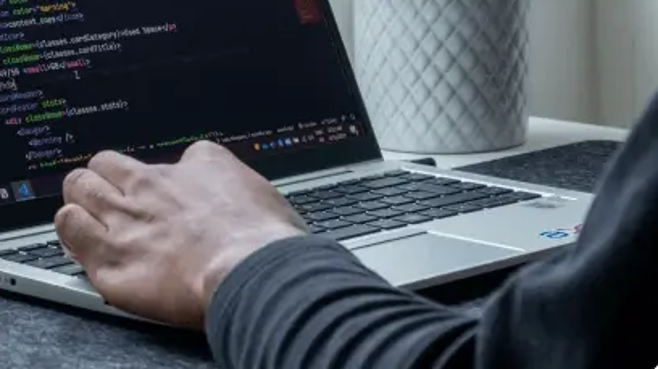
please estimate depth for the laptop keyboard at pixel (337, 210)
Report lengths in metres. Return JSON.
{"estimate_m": 1.33}
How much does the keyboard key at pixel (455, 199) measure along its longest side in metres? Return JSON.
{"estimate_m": 0.03}
